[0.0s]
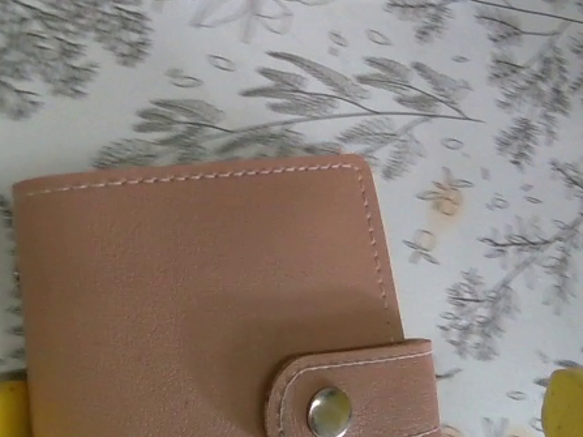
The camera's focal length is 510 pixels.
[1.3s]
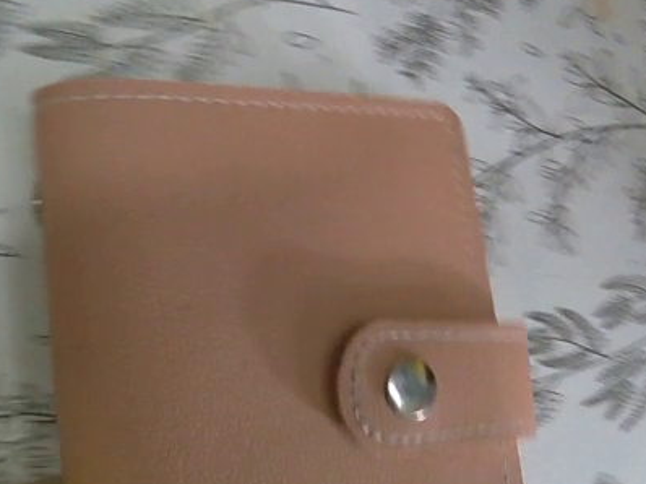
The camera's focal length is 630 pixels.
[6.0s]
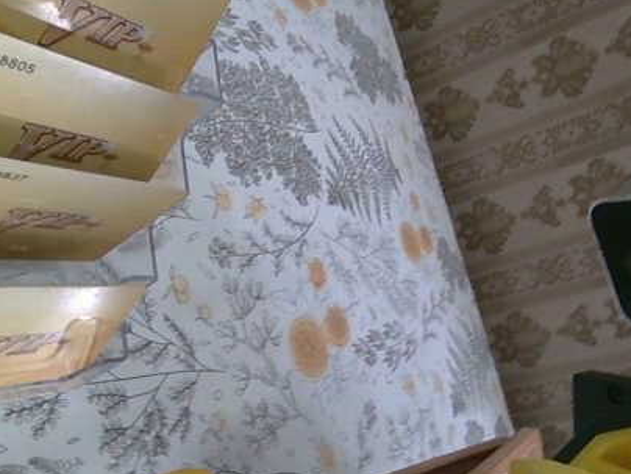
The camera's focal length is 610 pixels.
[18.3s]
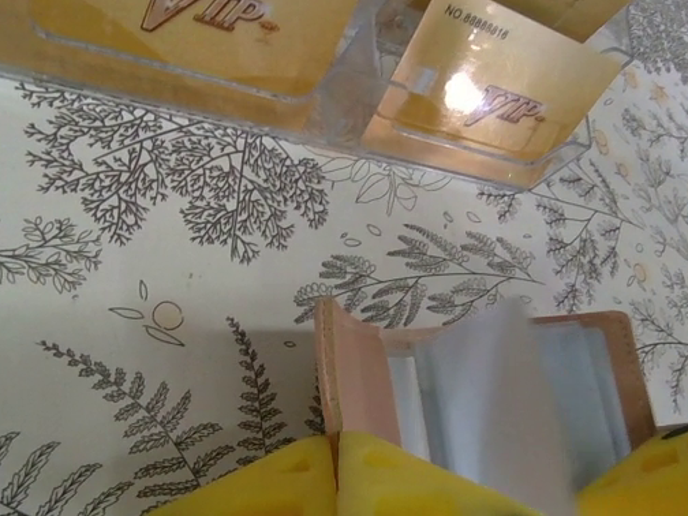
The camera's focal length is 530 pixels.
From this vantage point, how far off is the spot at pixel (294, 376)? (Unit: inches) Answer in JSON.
{"value_in": 5.6}
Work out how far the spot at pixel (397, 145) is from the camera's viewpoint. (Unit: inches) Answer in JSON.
{"value_in": 7.0}
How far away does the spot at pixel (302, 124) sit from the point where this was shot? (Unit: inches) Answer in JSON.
{"value_in": 6.4}
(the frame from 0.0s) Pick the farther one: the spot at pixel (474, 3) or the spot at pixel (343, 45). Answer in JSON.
{"value": "spot at pixel (474, 3)"}
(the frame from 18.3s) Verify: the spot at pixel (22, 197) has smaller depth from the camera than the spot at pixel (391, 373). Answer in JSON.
{"value": true}
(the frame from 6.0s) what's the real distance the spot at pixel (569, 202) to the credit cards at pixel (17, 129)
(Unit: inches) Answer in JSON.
{"value_in": 24.3}
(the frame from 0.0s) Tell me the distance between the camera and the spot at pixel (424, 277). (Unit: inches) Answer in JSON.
{"value_in": 5.4}
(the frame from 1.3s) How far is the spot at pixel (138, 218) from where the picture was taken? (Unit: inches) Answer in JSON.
{"value_in": 3.8}
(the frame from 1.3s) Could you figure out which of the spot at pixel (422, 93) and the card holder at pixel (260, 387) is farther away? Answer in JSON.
{"value": "spot at pixel (422, 93)"}
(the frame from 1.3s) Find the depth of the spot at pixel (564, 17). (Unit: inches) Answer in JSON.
{"value_in": 6.3}
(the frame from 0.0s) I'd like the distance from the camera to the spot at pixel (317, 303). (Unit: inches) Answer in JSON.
{"value_in": 4.2}
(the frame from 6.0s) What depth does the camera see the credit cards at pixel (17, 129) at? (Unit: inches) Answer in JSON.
{"value_in": 6.6}
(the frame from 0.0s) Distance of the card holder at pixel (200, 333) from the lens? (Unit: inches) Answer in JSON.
{"value_in": 3.8}
